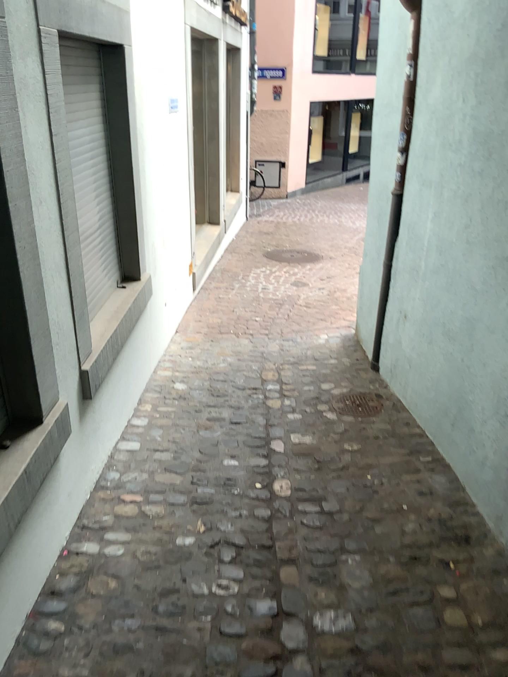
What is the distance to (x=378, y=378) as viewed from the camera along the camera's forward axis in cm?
352

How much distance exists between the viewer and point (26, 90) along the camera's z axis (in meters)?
1.59

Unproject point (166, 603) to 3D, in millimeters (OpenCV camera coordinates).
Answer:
(-280, 883, 1826)

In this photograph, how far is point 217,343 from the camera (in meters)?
4.09

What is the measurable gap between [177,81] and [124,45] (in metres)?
0.60

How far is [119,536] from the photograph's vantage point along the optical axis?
2.11 m

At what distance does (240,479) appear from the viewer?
2.52m

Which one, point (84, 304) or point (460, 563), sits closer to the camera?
point (460, 563)

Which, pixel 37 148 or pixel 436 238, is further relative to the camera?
pixel 436 238

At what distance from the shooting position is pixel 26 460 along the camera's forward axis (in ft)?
5.48

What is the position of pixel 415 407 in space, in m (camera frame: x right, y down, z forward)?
(0.85, 0.40, 2.96)

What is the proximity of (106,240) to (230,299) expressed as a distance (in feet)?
7.42

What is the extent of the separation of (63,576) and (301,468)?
113 centimetres

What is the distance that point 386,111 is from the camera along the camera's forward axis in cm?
308

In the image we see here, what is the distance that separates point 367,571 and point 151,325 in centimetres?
190

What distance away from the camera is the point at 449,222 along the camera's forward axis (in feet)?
8.23

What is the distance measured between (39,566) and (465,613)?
4.58ft

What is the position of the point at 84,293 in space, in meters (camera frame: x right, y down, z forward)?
(-0.69, -0.15, 2.30)

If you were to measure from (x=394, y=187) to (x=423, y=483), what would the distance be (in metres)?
1.71

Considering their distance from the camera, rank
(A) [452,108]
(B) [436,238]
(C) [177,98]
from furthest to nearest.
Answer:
1. (C) [177,98]
2. (B) [436,238]
3. (A) [452,108]

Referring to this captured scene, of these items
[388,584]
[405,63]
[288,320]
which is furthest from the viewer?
[288,320]

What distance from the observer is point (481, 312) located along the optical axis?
88.8 inches

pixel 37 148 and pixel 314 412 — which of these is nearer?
pixel 37 148
